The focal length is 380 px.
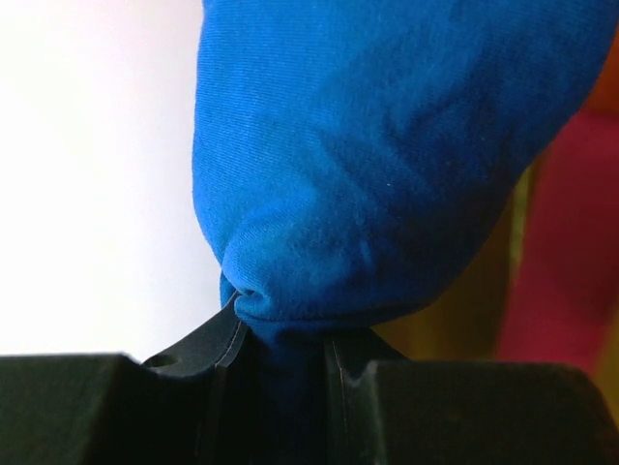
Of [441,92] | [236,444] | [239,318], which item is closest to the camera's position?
[236,444]

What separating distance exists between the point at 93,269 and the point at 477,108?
28.5 cm

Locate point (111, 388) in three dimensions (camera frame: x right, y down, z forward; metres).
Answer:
(-0.017, 0.013, 0.032)

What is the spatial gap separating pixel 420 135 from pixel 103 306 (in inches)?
11.45

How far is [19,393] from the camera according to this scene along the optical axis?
0.031m

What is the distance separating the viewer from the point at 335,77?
76 mm

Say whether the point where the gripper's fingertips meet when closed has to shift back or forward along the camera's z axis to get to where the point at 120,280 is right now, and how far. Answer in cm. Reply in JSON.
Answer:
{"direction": "forward", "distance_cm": 13.2}

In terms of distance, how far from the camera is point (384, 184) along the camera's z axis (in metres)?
0.081

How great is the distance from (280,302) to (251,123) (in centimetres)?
4.0

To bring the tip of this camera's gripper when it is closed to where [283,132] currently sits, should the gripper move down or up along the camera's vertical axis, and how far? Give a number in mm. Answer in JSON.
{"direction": "up", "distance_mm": 41}

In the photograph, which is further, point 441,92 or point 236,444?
point 441,92

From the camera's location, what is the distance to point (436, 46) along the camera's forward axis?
0.073 m

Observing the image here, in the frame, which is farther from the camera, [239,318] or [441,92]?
[239,318]

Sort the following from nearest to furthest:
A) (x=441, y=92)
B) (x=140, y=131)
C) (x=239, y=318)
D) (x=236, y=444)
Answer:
(x=236, y=444) < (x=441, y=92) < (x=239, y=318) < (x=140, y=131)

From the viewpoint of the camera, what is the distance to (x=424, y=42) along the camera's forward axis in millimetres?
73

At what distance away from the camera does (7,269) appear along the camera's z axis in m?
0.278

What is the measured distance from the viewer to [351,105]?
77mm

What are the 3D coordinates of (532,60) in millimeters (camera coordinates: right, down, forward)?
(44, -35, 74)

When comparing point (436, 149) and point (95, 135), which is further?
point (95, 135)

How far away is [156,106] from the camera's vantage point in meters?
0.236

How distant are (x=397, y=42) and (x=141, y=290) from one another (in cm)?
26.7

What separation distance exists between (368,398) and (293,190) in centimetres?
5.8

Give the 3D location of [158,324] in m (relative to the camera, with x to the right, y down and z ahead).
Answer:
(-0.120, 0.068, 0.295)

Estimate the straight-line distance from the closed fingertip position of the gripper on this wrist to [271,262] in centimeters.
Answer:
6.7

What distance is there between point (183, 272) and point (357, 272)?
0.219m

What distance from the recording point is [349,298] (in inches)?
3.45

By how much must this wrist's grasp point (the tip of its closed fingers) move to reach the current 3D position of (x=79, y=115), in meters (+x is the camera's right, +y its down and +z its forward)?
(-0.142, -0.096, 0.090)
